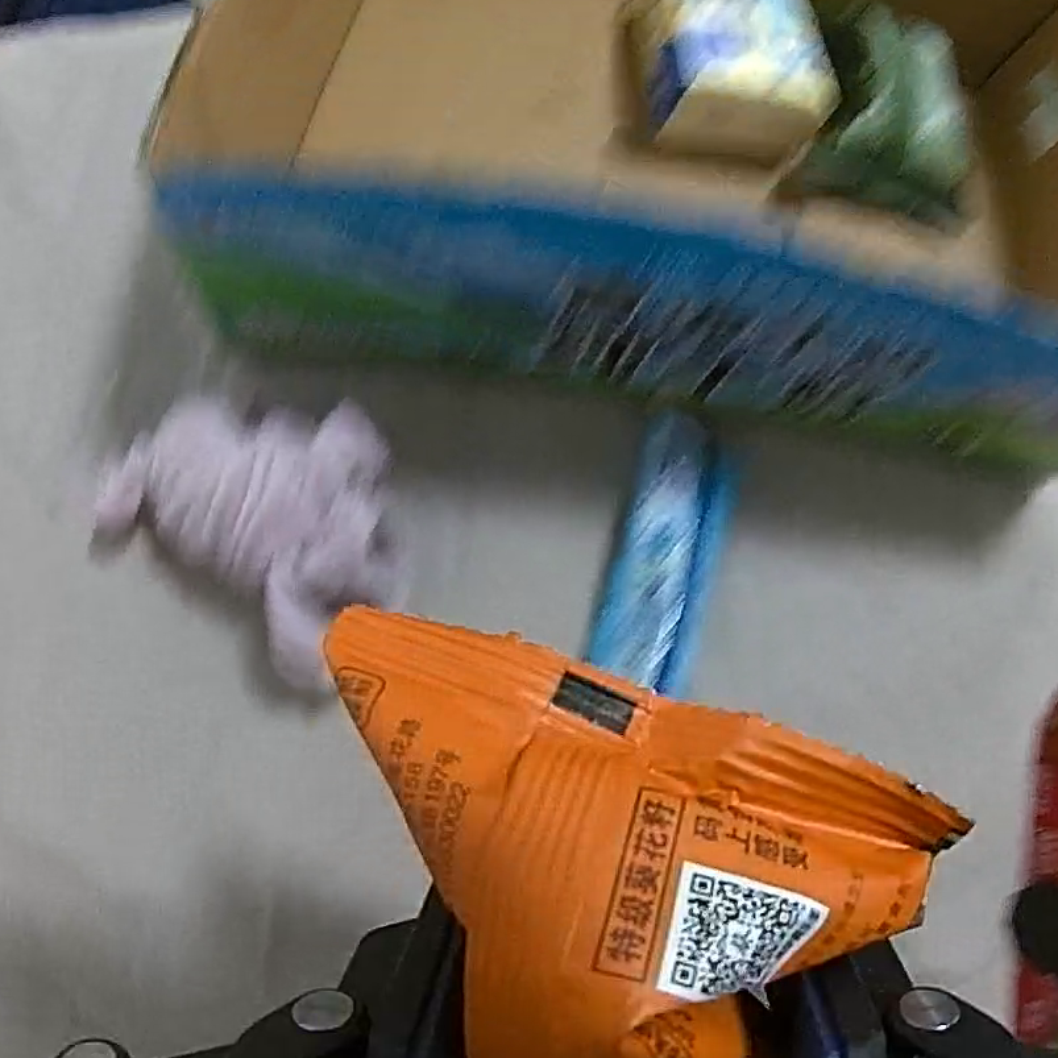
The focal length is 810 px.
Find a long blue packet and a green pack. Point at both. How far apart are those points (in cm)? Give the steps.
Long blue packet: at (666, 552), depth ~ 24.3 cm
Green pack: at (897, 110), depth ~ 26.5 cm
Difference in the image plane ~ 21.5 cm
Depth difference = 26.5 - 24.3 = 2.2 cm
Distance = sqrt(difference in the image plane**2 + depth difference**2) = sqrt(21.5**2 + 2.2**2) = 21.6 cm
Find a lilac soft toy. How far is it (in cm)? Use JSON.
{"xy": [256, 506], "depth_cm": 21.0}
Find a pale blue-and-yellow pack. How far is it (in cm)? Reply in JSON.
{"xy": [726, 46], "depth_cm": 24.3}
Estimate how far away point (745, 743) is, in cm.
8.1
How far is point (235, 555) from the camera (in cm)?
21.2
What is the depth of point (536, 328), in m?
0.22
